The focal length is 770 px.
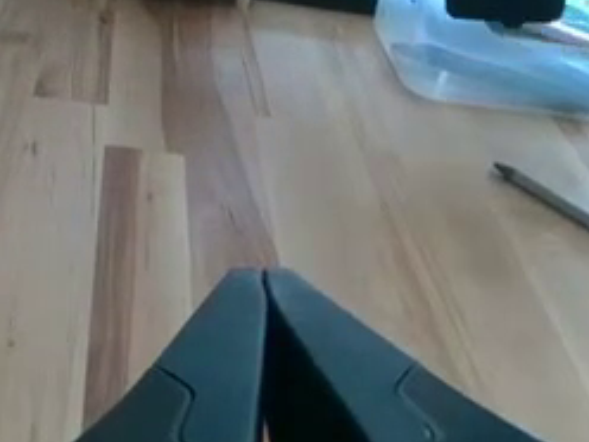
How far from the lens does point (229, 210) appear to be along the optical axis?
0.397 m

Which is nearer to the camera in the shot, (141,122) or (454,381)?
(454,381)

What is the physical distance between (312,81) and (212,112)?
9.0cm

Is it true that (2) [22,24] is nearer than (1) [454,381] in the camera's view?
No

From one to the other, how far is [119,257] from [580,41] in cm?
36.4

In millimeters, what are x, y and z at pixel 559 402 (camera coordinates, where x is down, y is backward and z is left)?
(78, -358, -113)

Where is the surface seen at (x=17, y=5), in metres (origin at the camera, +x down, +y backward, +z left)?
(-0.148, -0.501, 0.190)

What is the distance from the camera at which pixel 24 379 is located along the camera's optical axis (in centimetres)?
28.7

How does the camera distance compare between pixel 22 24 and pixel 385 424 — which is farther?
pixel 22 24

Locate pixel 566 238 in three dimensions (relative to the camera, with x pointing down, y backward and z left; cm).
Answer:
(0.9, -45.7, -15.0)

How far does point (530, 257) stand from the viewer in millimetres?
434

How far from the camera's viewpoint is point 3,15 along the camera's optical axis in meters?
0.488

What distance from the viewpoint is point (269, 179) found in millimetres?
426

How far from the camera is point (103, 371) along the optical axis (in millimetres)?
301

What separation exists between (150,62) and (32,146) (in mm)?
123

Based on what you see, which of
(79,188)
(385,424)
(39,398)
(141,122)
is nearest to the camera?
(385,424)

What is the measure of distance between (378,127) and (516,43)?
106mm

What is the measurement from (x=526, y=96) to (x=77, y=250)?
0.343 metres

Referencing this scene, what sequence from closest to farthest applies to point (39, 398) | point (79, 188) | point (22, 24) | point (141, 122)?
1. point (39, 398)
2. point (79, 188)
3. point (141, 122)
4. point (22, 24)

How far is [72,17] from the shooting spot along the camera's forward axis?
1.667 ft

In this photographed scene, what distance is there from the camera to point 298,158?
17.70 inches

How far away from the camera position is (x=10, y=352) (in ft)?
0.966

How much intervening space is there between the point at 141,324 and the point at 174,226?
0.067 meters
